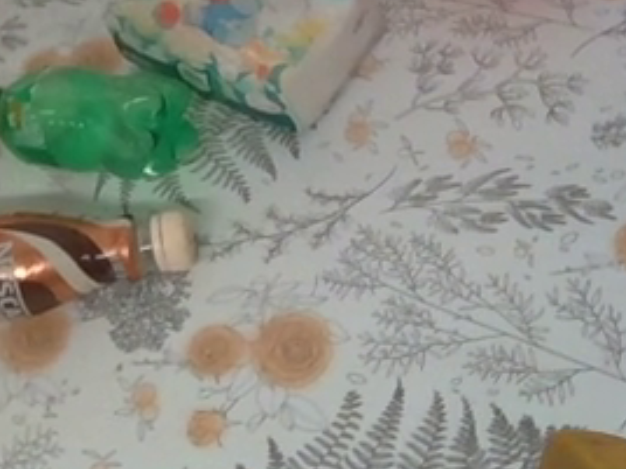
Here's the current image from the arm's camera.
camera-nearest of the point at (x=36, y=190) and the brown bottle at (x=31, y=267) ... the brown bottle at (x=31, y=267)
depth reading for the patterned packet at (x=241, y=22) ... 19.6 inches
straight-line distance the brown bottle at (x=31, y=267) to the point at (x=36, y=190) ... 3.9 inches
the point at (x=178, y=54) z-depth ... 20.4 inches
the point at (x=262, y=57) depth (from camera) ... 19.4 inches
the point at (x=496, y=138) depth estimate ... 19.5 inches
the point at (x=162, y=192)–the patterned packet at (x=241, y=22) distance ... 4.3 inches
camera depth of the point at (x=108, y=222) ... 19.0 inches
